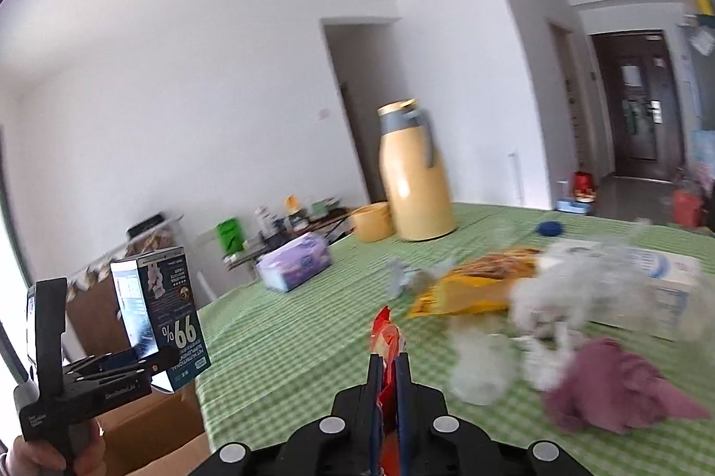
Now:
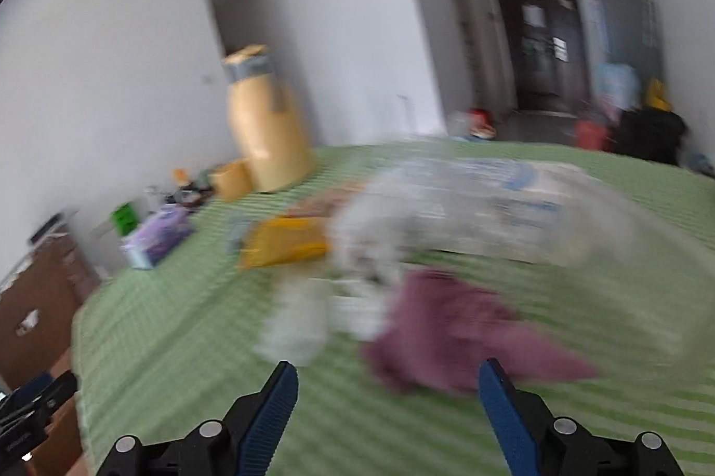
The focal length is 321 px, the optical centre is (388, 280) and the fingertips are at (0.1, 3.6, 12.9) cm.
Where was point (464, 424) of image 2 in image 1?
[616, 455]
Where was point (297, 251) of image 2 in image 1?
[472, 306]
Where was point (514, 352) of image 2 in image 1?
[665, 401]
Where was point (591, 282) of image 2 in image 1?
[703, 355]
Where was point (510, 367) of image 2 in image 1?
[663, 411]
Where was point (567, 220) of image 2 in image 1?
[691, 305]
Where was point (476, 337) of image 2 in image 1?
[640, 391]
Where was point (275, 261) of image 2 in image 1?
[453, 312]
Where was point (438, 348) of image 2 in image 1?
[614, 396]
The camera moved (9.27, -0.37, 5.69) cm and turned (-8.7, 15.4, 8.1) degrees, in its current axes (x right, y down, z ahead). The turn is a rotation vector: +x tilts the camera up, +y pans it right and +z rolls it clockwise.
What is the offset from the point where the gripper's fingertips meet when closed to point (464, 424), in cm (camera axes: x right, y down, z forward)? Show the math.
Same point in image 1: (616, 455)
Lens distortion: too large to triangulate
Depth by eye ≈ 17.3 cm
Right of the camera ≈ 4.5 cm
Down from the camera ≈ 8.6 cm
Offset = (right, down, depth) − fingertips = (4.5, 8.6, 17.3) − (0.1, 3.6, 12.9) = (4.4, 5.0, 4.4) cm
Would closing now pinch that exact spot? no
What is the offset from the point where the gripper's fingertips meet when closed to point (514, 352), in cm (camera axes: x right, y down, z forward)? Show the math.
Same point in image 1: (665, 401)
Lens distortion: too large to triangulate
Depth by eye ≈ 15.6 cm
Right of the camera ≈ 6.6 cm
Down from the camera ≈ 3.8 cm
Offset = (right, down, depth) − fingertips = (6.6, 3.8, 15.6) − (0.1, 3.6, 12.9) = (6.5, 0.2, 2.7) cm
Would closing now pinch that exact spot? no
